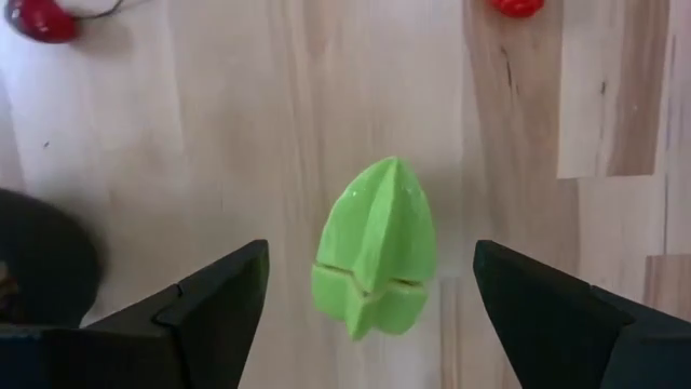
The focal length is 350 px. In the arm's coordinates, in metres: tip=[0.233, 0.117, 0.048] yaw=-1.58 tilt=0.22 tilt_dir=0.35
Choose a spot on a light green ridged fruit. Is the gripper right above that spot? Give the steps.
Light green ridged fruit: at (373, 269)
Where the gripper would land: (379, 236)
Gap right in the picture ≈ -0.003 m
Gap up in the picture ≈ -0.013 m
Picture right, in the arm's axes = (cos(yaw), sin(yaw)) = (cos(-1.58), sin(-1.58)) = (-0.009, -1.000)
Picture up, in the arm's axes = (-sin(yaw), cos(yaw)) = (1.000, -0.009)
Move = gap right * picture right + gap up * picture up = -0.003 * (-0.009, -1.000) + (-0.013) * (1.000, -0.009) = (-0.013, 0.003) m
Goal = tip + move = (0.233, 0.117) + (-0.013, 0.003) = (0.220, 0.120) m
Distance to move = sqrt((-0.013)^2 + 0.003^2) = 0.013 m
Lined up (within 0.02 m)? 0.013 < 0.02, so yes
